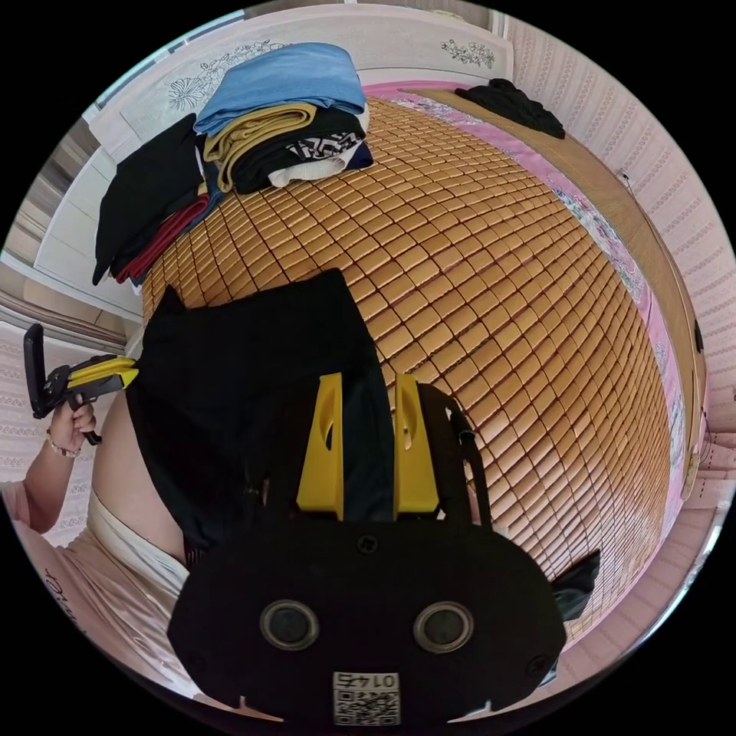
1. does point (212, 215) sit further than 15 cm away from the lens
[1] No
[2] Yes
2
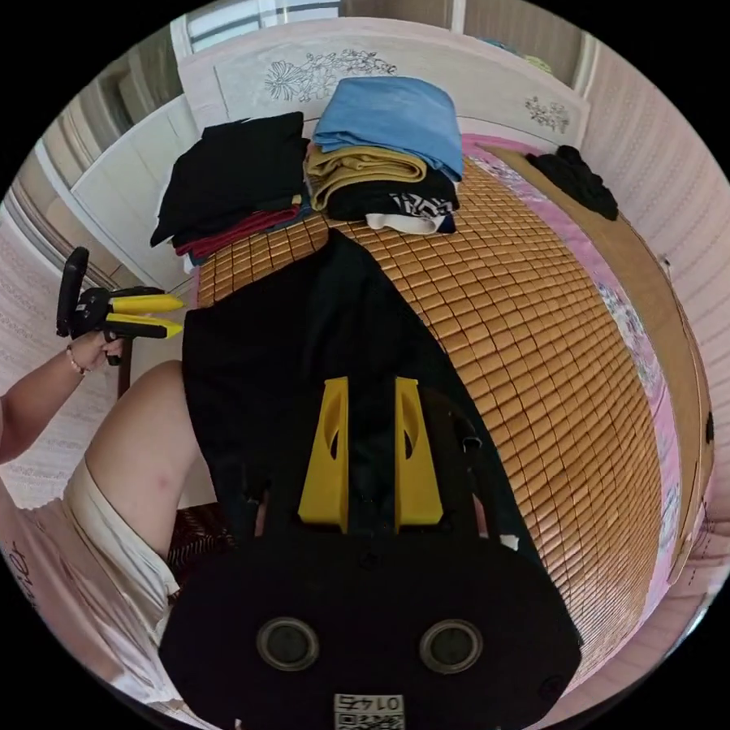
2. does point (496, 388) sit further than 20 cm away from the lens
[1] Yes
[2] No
1
